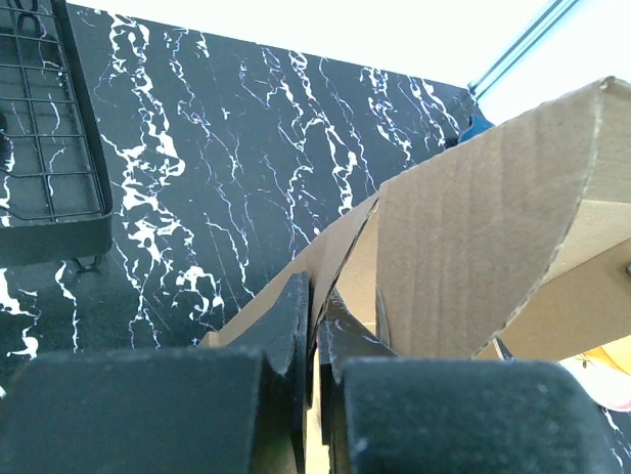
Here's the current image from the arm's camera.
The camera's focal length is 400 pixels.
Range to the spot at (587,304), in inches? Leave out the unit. 11.1
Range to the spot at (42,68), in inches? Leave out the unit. 14.1
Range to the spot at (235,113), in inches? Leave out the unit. 17.4
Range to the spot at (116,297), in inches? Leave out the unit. 11.6
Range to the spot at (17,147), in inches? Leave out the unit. 12.4
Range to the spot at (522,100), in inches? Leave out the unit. 28.7
